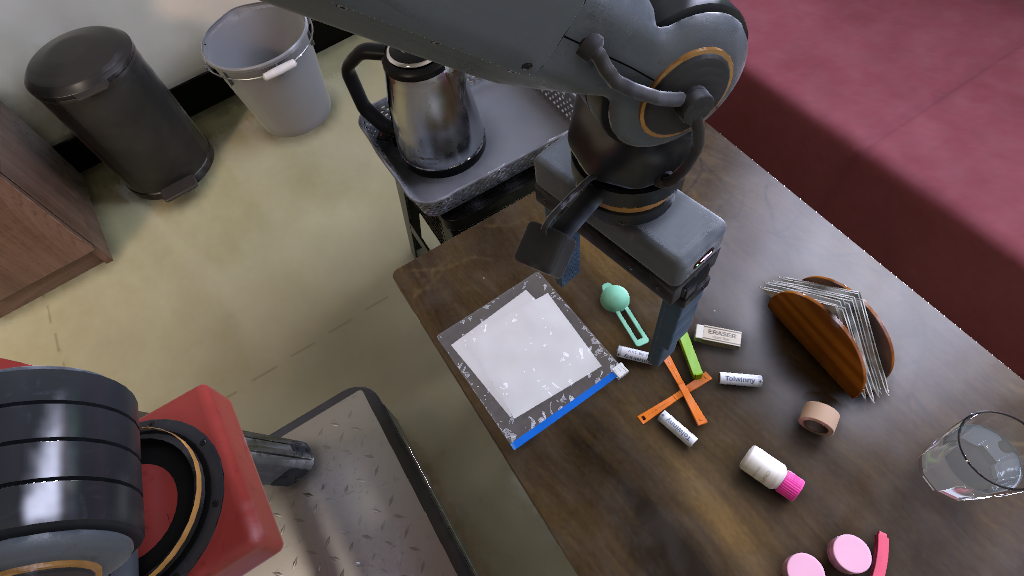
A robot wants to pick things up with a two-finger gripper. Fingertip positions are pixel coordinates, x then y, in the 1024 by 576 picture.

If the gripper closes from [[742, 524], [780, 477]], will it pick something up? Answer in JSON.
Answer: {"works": false, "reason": "finger_hits_object"}

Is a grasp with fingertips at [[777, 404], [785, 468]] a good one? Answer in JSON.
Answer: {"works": false, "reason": "finger_hits_object"}

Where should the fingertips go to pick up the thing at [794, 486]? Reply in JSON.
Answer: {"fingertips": [[756, 494], [779, 457]]}

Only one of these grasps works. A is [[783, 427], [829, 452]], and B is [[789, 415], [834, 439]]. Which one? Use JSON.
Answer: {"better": "B", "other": "slips"}

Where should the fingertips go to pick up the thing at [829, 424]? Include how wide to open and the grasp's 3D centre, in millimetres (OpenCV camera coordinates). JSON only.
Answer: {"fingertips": [[812, 444], [827, 402]], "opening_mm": 57, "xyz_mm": [356, 156, 665]}

